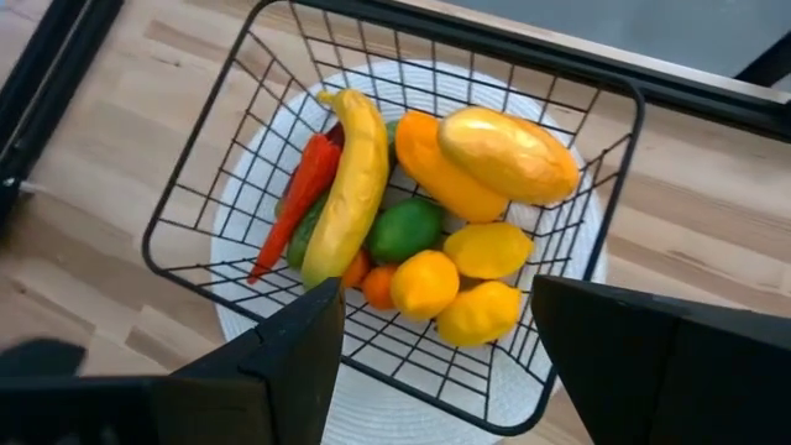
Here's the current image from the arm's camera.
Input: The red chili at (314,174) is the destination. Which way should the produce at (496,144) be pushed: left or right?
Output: left
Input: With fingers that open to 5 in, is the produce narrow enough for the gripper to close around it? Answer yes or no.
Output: yes
